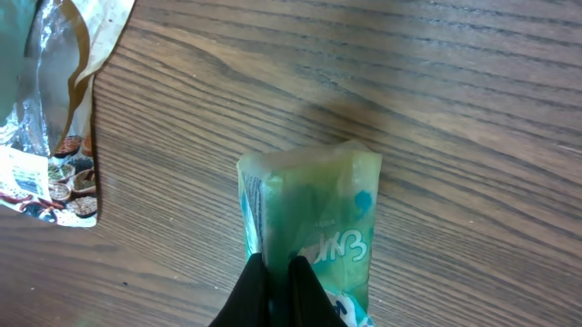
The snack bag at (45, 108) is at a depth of 6.1 in.
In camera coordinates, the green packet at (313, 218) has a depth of 3.6 in.
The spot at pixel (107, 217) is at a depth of 8.4 in.
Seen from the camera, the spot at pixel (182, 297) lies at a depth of 8.8 in.
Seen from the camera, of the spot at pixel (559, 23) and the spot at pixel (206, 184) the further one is the spot at pixel (206, 184).
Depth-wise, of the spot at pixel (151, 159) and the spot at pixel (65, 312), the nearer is the spot at pixel (151, 159).
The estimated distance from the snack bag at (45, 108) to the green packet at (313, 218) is 6.2 in.
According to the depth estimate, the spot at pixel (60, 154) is 6.7 in from the camera.
